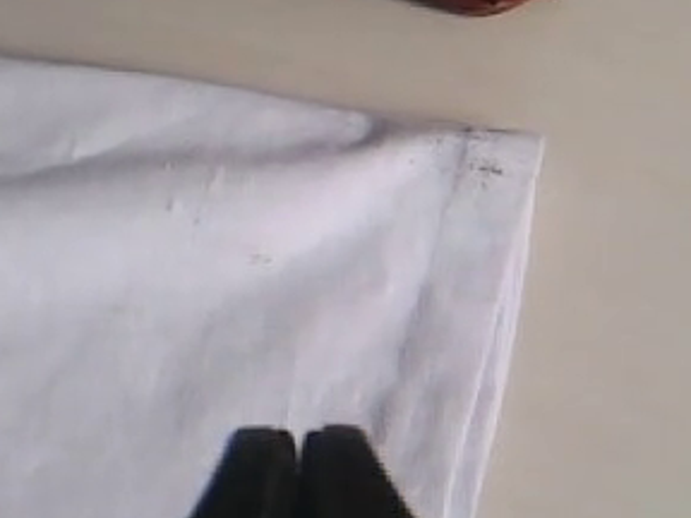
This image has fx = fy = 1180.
Quick check: how far is pixel x=272, y=341 from pixel x=685, y=85 (centimeters)? Leave out the unit.
=> 13.4
If you measured from the camera, would pixel x=248, y=161 or pixel x=382, y=495 be closer?
=> pixel x=382, y=495
In this picture, how far from the camera is pixel x=272, y=341 (centimeters)? Leave out the unit.
=> 29.8
